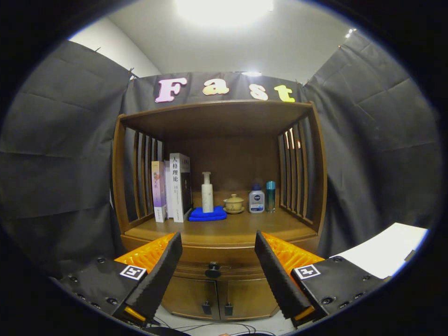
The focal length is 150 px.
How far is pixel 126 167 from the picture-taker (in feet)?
2.905

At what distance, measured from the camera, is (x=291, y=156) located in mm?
520

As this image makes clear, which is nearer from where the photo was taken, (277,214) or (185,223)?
(185,223)

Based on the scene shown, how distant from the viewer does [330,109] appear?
103.4 centimetres

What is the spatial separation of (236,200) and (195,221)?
0.183 meters

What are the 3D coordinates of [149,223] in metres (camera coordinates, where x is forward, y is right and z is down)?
(0.437, -0.247, 0.210)

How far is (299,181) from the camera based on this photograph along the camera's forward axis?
45.6cm

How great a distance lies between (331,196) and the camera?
3.019 ft

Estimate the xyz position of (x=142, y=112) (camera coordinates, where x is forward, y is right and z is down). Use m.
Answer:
(0.348, -0.218, -0.177)

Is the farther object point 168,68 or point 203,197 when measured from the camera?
point 168,68

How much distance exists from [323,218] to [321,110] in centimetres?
135.6

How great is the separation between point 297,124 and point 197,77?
1.301 metres

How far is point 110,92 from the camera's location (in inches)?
34.25

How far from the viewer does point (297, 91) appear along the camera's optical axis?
1.470 m

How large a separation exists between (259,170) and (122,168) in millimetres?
540

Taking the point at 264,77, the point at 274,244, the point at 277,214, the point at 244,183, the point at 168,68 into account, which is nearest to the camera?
the point at 274,244

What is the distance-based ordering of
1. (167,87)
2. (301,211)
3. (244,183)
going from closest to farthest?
(301,211) < (244,183) < (167,87)

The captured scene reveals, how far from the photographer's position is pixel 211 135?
0.630m

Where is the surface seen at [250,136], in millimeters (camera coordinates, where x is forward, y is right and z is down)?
(665, 118, -162)

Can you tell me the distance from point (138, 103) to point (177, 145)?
34.64 inches

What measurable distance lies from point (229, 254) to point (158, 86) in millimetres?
1576

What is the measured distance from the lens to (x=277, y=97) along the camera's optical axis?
1.395 metres

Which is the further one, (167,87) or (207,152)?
(167,87)
